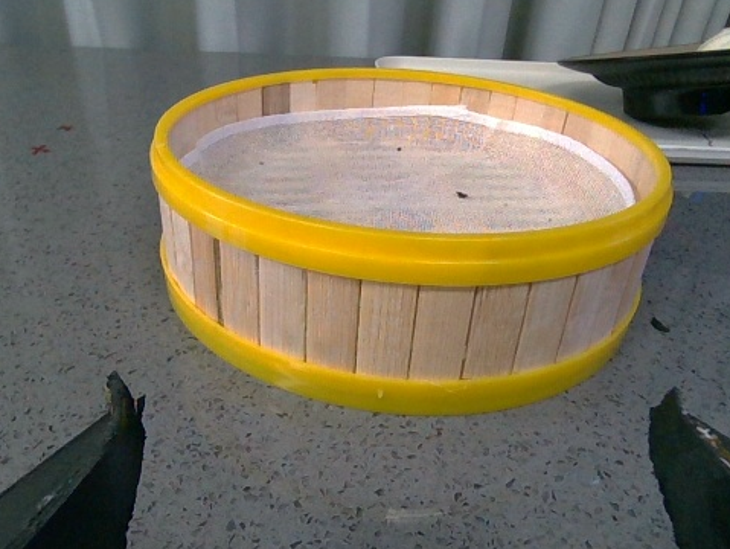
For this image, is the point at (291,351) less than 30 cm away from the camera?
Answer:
yes
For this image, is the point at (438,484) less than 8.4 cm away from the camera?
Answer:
no
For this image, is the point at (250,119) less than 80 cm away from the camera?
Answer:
yes
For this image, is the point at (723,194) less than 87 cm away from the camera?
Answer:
yes
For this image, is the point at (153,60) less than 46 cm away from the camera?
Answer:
no
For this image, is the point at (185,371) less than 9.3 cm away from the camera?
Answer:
no
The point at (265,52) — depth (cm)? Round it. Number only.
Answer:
73
